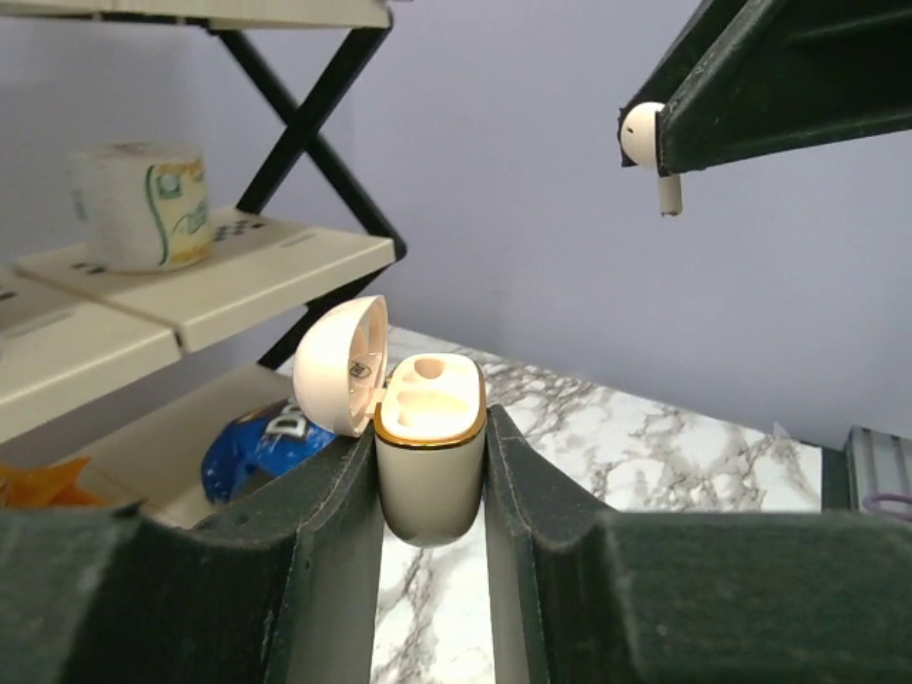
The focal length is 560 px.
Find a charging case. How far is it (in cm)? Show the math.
Pixel: (429, 413)
Opposite edges: (331, 311), (478, 506)
Size in the image = √((478 - 331)² + (506 - 311)²) = 244 px
Actual size ≈ 4.9 cm
Depth = focal length × actual size / size in the image = 560 × 4.9 / 244 = 11.2 cm
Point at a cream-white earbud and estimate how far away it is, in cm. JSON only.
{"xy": [637, 128], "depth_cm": 14.0}
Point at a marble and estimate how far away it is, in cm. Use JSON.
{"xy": [644, 455], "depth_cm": 62.6}
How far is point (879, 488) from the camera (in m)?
0.58
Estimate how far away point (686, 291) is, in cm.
69.7
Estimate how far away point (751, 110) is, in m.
0.13
